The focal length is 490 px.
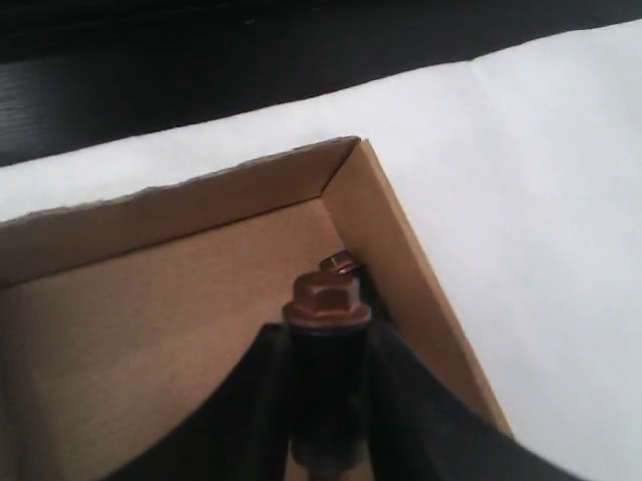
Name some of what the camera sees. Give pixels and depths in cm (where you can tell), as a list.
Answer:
- bolt [325, 300]: 10.7 cm
- box [402, 252]
- sleeve [321, 400]: 10.4 cm

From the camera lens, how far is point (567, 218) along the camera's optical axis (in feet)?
0.86

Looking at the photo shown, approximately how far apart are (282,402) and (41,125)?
0.540ft

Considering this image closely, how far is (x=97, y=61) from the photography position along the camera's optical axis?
214mm

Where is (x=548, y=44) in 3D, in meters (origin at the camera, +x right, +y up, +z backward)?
(0.139, 0.107, -0.306)

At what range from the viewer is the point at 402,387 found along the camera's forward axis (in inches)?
3.34

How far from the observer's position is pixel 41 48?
20.8 centimetres

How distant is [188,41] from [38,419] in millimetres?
166

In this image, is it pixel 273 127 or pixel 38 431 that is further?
pixel 273 127

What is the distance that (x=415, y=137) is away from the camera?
254mm

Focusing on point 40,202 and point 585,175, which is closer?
point 40,202

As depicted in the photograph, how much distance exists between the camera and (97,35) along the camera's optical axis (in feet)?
0.71

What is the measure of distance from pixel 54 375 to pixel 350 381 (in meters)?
0.12

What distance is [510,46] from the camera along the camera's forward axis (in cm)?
29.5

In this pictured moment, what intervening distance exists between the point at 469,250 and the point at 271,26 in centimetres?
14.7

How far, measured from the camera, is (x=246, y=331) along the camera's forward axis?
199 millimetres

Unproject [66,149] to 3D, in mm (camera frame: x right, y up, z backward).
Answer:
(-102, 28, -200)

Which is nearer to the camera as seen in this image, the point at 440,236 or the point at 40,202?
the point at 40,202
